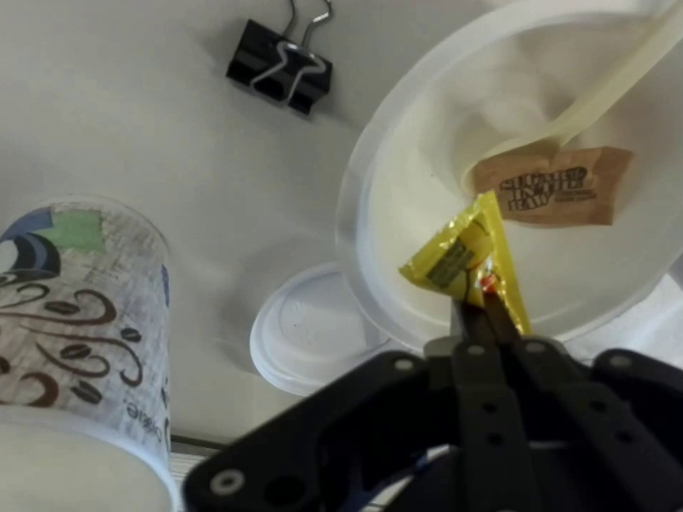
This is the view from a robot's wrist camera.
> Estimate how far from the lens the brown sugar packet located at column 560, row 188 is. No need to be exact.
approximately 218mm
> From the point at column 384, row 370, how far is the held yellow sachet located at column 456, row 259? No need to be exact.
approximately 51mm
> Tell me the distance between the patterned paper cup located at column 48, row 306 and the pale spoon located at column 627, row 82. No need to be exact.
approximately 189mm
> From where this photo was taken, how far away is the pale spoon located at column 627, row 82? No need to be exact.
approximately 160mm
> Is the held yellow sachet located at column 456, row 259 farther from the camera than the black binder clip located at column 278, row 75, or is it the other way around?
the black binder clip
